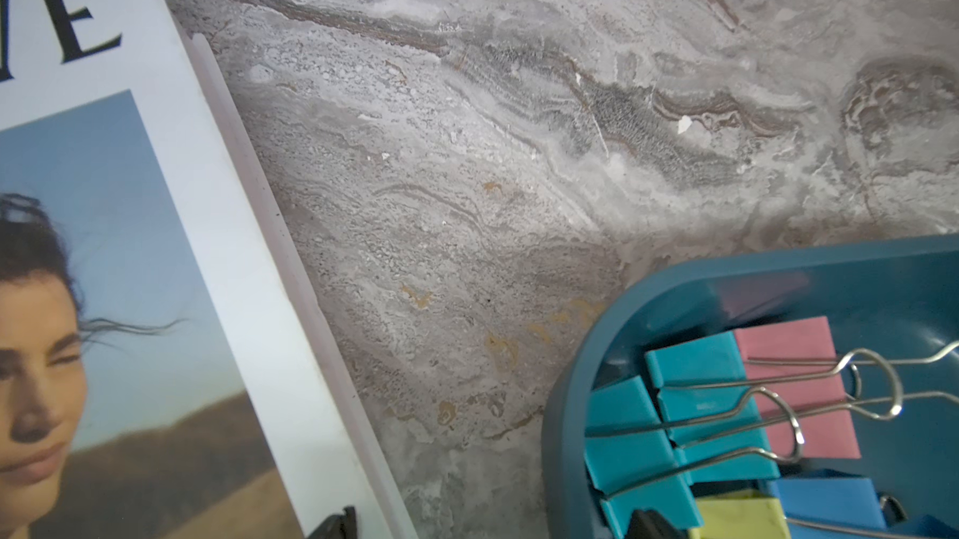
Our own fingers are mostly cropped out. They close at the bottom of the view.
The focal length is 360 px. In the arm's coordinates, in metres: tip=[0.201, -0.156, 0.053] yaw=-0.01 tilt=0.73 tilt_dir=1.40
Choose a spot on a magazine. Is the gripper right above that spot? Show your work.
Magazine: at (182, 441)
Where the gripper would land: (480, 483)
Gap right in the picture ≈ -0.081 m
Gap up in the picture ≈ 0.019 m
Picture right, in the arm's axes = (cos(yaw), sin(yaw)) = (cos(-0.01), sin(-0.01)) = (1.000, -0.010)
Picture up, in the arm's axes = (-sin(yaw), cos(yaw)) = (0.010, 1.000)
Move = gap right × picture right + gap up × picture up = -0.081 × (1.000, -0.010) + 0.019 × (0.010, 1.000) = (-0.081, 0.020) m
Target = tip + move = (0.201, -0.156) + (-0.081, 0.020) = (0.120, -0.136) m
Distance to move = √((-0.081)² + 0.020²) = 0.083 m
Lined up (within 0.02 m)? 0.083 ≥ 0.02, so no
